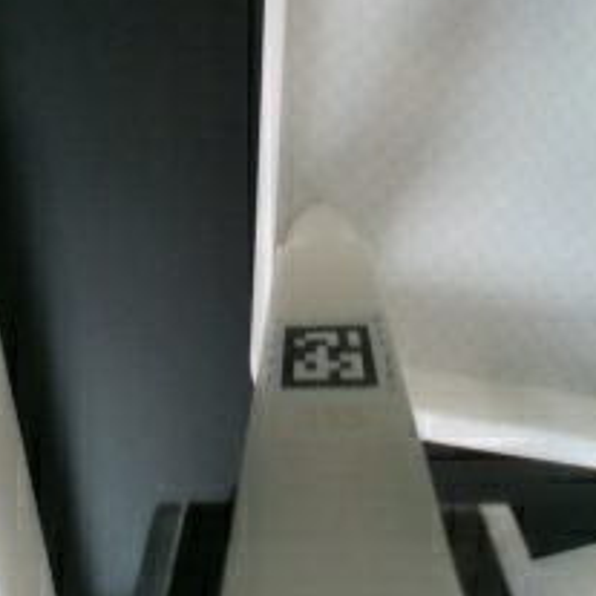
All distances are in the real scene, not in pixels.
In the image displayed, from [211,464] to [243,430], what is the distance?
1.7cm

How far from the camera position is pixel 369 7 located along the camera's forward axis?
170 mm

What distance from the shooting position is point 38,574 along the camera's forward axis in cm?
20.1

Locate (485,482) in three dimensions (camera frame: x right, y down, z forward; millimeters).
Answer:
(84, 47, 205)

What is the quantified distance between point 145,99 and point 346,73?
7.8 cm

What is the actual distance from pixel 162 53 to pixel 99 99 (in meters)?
0.027

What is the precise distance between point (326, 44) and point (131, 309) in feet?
0.332

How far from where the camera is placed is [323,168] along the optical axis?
7.10 inches

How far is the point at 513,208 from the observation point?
0.183m

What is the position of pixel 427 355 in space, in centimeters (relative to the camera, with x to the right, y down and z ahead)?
(5.5, 1.4, 19.4)

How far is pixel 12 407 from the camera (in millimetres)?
195

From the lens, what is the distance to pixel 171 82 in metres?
0.176

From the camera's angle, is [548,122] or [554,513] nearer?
[548,122]

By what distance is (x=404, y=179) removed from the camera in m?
0.181

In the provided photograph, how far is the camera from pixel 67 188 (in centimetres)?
18.4

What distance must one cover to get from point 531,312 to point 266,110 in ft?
0.393

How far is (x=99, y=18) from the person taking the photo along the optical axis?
0.566ft

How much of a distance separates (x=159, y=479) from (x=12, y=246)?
8.2 centimetres

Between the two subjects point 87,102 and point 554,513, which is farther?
point 554,513

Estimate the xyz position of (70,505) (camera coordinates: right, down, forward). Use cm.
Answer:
(-10.3, 5.3, 20.8)
